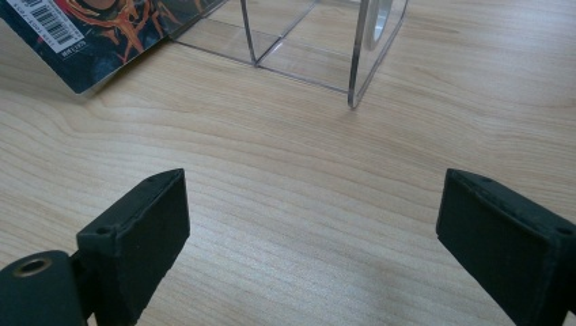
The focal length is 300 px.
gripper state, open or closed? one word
Open

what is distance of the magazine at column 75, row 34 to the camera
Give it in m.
I'd estimate 0.191 metres.

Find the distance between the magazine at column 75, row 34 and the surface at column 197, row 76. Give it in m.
That's roughly 0.080 metres.

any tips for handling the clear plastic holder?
Grip one of its upright walls gently so the clear plastic doesn't crack or scratch.

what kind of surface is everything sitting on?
It's a light wood-grain tabletop.

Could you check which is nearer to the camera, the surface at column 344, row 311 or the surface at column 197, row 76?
Closer: the surface at column 344, row 311

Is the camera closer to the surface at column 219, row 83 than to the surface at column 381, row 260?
no

